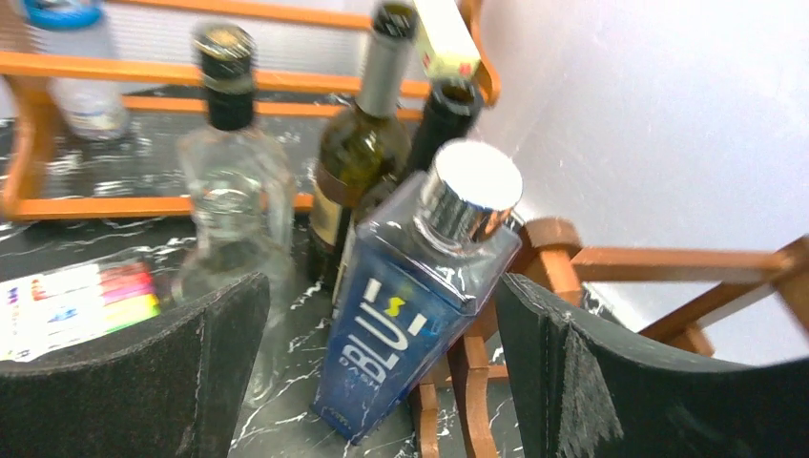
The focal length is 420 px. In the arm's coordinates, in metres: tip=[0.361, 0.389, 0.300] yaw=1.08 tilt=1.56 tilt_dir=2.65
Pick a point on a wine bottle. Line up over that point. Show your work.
Wine bottle: pixel (453, 105)
Where the gripper would land: (321, 453)
Gap right in the picture: about 0.029 m
Gap up in the picture: about 0.098 m
Picture right, in the arm's axes = (cos(yaw), sin(yaw)) = (cos(1.08), sin(1.08)) = (0.471, 0.882)
Picture up, in the arm's axes = (-sin(yaw), cos(yaw)) = (-0.882, 0.471)
Move = gap right * picture right + gap up * picture up = 0.029 * (0.471, 0.882) + 0.098 * (-0.882, 0.471) = (-0.073, 0.072) m
Target = tip + move = (0.361, 0.389) + (-0.073, 0.072) = (0.288, 0.461) m
Distance to move = sqrt((-0.073)^2 + 0.072^2) = 0.103 m
Lined up to begin with (within 0.02 m)? 0.103 >= 0.02, so no
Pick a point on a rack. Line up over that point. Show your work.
Rack: pixel (26, 67)
Where the gripper would land: (321, 453)
Gap right in the picture: about -0.273 m
Gap up in the picture: about 0.228 m
Picture right, in the arm's axes = (cos(yaw), sin(yaw)) = (cos(1.08), sin(1.08)) = (0.471, 0.882)
Picture up, in the arm's axes = (-sin(yaw), cos(yaw)) = (-0.882, 0.471)
Move = gap right * picture right + gap up * picture up = -0.273 * (0.471, 0.882) + 0.228 * (-0.882, 0.471) = (-0.330, -0.133) m
Target = tip + move = (0.361, 0.389) + (-0.330, -0.133) = (0.031, 0.256) m
Distance to move = sqrt((-0.330)^2 + (-0.133)^2) = 0.356 m
Lined up to begin with (within 0.02 m)? 0.356 >= 0.02, so no
